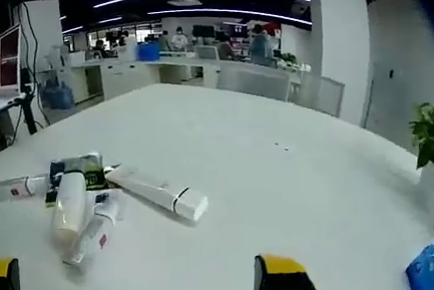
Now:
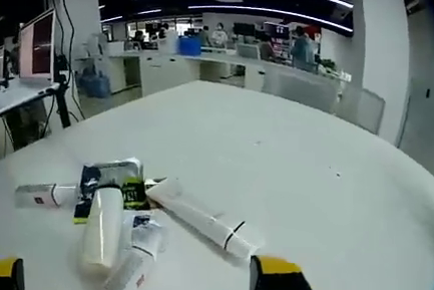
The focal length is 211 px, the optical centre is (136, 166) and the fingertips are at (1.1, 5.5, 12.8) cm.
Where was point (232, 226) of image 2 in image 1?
[176, 193]
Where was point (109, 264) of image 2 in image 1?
[75, 229]
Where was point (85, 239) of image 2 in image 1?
[55, 216]
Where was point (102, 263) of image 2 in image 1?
[70, 227]
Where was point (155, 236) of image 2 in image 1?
[114, 206]
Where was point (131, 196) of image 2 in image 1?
[93, 180]
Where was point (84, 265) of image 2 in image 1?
[55, 235]
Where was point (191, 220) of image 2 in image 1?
[144, 192]
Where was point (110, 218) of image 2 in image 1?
[74, 194]
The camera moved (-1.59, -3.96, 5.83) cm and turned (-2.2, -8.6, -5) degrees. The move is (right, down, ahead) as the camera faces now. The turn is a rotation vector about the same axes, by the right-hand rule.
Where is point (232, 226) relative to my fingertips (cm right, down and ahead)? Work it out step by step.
In image 1: (176, 193)
Lens distortion: too large to triangulate
Depth by eye ≈ 22.9 cm
Right of the camera ≈ 11.5 cm
Down from the camera ≈ 7.3 cm
From the fingertips = (right, down, depth) − fingertips = (11.5, 7.3, 22.9) − (1.1, 5.5, 12.8) = (10.4, 1.8, 10.1) cm
Between the fingers? no
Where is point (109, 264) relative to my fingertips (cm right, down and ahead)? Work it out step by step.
In image 1: (75, 229)
Lens distortion: too large to triangulate
Depth by eye ≈ 20.4 cm
Right of the camera ≈ -2.8 cm
Down from the camera ≈ 10.3 cm
From the fingertips = (right, down, depth) − fingertips = (-2.8, 10.3, 20.4) − (1.1, 5.5, 12.8) = (-3.9, 4.8, 7.6) cm
Between the fingers? no
